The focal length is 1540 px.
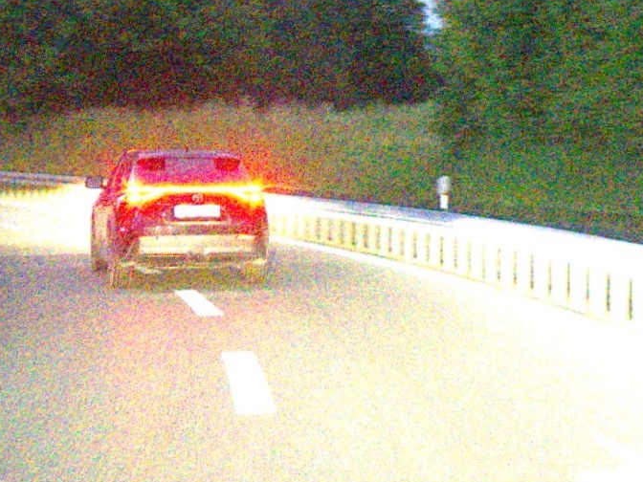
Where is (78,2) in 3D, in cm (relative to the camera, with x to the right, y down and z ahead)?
(-913, -865, 6002)

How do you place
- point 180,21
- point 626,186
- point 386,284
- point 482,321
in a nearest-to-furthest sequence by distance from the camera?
point 482,321 < point 386,284 < point 626,186 < point 180,21

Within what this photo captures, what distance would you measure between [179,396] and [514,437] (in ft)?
8.92

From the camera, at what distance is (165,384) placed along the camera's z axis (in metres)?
11.1

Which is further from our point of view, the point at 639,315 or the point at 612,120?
the point at 612,120

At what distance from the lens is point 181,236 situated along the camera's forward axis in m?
17.7

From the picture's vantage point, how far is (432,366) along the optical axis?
38.1 feet

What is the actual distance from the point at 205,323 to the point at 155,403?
15.5ft

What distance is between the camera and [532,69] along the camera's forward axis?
2562 cm

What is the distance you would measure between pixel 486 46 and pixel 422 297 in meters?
10.2

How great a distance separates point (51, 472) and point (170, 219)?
951cm

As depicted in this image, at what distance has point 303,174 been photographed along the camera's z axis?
33.7 meters

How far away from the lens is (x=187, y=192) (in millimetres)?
17585

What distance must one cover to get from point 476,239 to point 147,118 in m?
31.3

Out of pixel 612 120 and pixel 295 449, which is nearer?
pixel 295 449

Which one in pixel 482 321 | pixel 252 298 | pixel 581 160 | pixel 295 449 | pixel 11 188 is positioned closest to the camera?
pixel 295 449

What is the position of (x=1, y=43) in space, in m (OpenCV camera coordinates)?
(-11.30, -6.73, 56.79)

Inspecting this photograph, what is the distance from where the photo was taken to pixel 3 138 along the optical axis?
5747cm

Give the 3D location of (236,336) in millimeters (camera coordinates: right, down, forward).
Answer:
(-728, 799, 13889)

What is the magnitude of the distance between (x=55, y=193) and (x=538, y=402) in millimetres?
38394

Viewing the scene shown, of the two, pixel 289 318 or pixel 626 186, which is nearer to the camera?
pixel 289 318

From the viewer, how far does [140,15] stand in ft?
181

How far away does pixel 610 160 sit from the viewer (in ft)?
77.6
